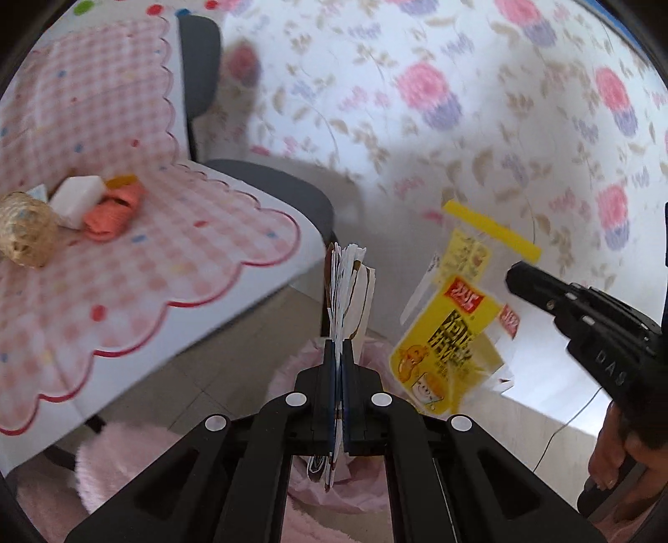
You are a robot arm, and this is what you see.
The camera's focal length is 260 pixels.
measured depth of the pink checked cover at [138, 259]:
191mm
more distant: the packet at [451, 334] or the pink bag-lined bin at [359, 489]:
the pink bag-lined bin
pixel [381, 299] to the pink bag-lined bin at [359, 489] straight line:
516mm
camera range to pixel [423, 106]:
406mm
far object pixel [223, 302] vs pixel [381, 299]:
pixel [381, 299]
pixel [395, 408] z distance from camera:
70mm
pixel [377, 212] depth estimate:
590mm
